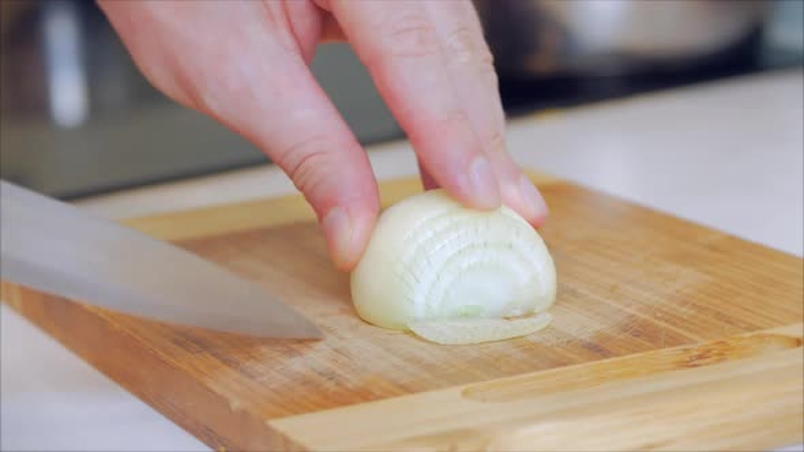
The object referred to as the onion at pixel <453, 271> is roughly 0.068 metres long.
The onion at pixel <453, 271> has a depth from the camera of 0.644 metres.
